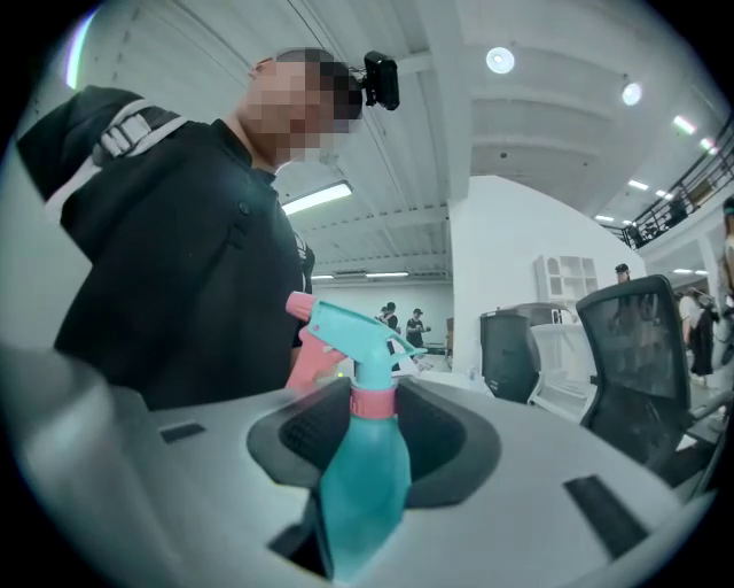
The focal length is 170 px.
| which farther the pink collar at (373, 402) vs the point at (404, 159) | the point at (404, 159) |
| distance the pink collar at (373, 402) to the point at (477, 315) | 5.7 feet |
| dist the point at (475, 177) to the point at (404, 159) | 5.9 feet |
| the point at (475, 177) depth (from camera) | 8.1 feet |
